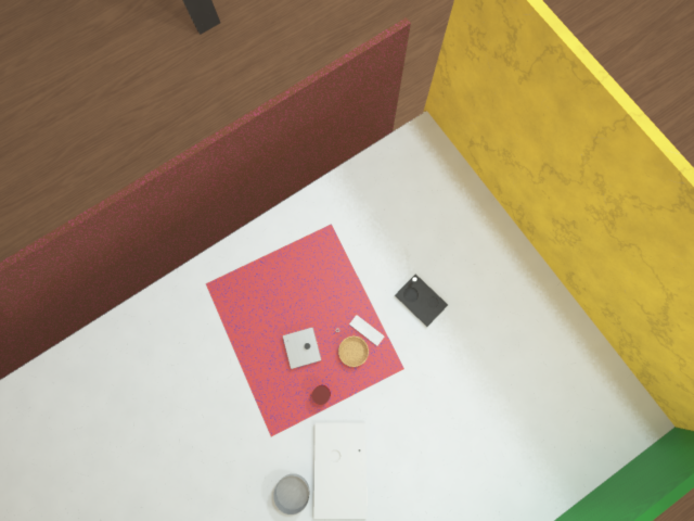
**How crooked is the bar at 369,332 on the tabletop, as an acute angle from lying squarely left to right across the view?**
About 38°

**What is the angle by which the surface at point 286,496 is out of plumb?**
About 90°

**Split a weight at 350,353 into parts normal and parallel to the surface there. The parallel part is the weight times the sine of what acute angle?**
About 2°

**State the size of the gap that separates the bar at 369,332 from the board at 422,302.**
About 95 mm

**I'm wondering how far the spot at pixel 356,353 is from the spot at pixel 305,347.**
About 131 mm

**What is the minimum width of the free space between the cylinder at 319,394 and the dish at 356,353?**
About 73 mm

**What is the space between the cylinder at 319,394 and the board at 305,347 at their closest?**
About 58 mm

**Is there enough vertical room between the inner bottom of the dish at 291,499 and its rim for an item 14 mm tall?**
Yes

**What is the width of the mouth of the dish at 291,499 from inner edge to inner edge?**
About 83 mm

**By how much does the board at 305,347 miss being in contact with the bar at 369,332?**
About 94 mm

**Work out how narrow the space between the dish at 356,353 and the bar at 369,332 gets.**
About 15 mm

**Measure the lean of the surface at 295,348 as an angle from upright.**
About 90°

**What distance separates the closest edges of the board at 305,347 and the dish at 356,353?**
About 47 mm

